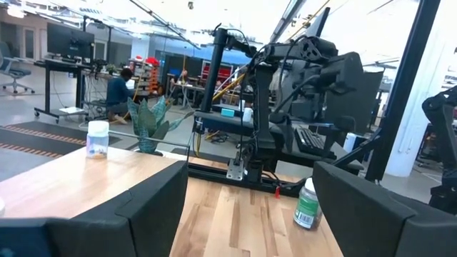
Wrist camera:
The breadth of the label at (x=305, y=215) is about 0.051 m.
